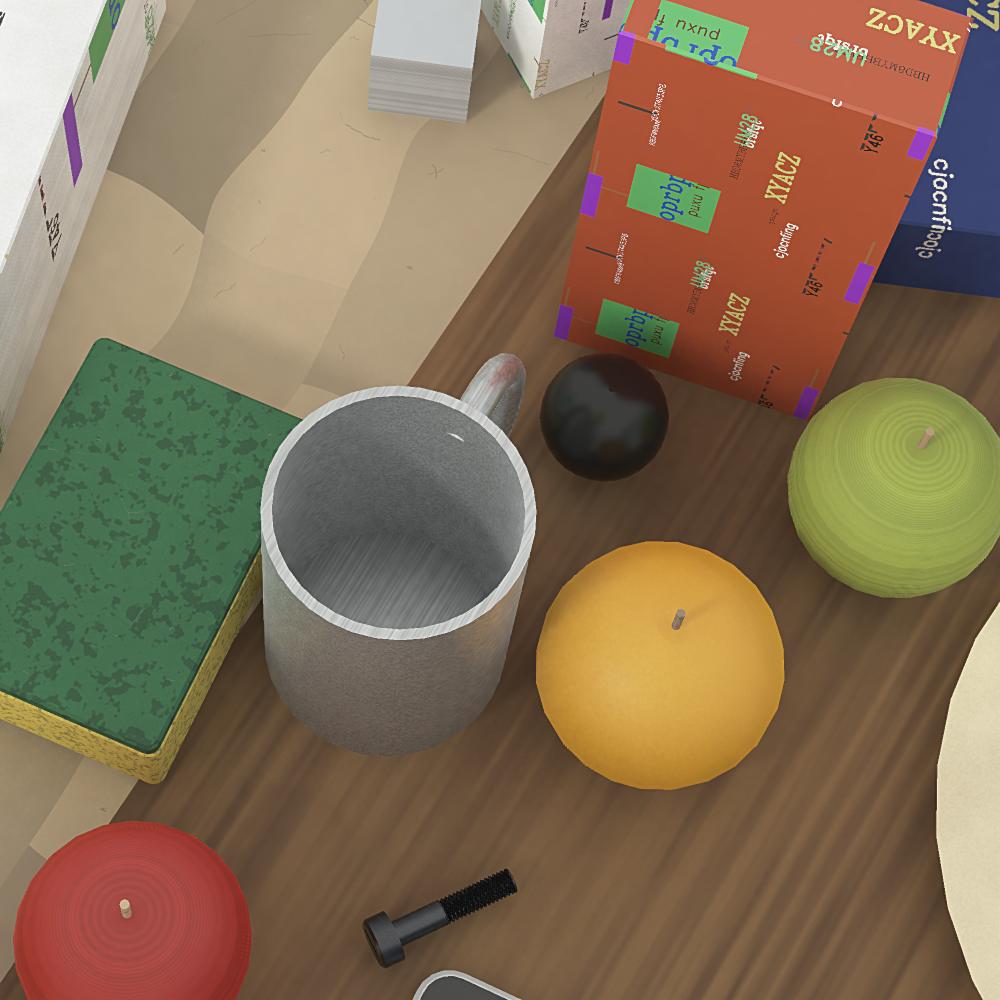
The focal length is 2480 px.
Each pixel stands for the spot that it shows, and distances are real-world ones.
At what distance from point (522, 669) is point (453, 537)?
0.149 ft

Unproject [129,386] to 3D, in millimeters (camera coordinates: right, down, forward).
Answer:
(-110, -34, 741)

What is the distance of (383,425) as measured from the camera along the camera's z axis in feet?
2.268

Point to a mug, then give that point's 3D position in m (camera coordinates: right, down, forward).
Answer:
[396,555], at (-0.032, 0.017, 0.761)

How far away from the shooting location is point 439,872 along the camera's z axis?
0.728 meters

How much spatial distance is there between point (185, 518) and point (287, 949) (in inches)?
5.05

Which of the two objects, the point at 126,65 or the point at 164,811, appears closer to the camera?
the point at 164,811

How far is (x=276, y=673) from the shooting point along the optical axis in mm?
731

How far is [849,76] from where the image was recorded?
25.18 inches

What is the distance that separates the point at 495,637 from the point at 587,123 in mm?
223

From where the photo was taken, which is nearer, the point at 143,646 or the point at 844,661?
the point at 143,646

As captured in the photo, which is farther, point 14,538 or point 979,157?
point 979,157

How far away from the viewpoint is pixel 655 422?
755 mm

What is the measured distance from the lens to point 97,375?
29.20 inches

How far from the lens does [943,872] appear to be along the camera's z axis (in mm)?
724

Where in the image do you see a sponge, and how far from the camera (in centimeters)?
(131, 556), 72.0 centimeters

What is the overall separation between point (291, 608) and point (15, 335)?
0.484ft

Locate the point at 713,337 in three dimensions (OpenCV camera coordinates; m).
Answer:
(0.066, -0.050, 0.765)

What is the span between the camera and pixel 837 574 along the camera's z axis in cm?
74.6
